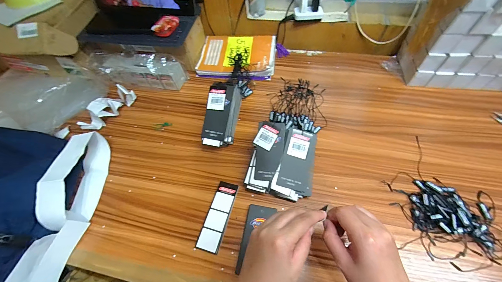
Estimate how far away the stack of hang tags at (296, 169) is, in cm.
39.3
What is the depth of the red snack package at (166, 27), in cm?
50.4
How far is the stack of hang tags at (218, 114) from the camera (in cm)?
44.8
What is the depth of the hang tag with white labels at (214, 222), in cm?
37.9
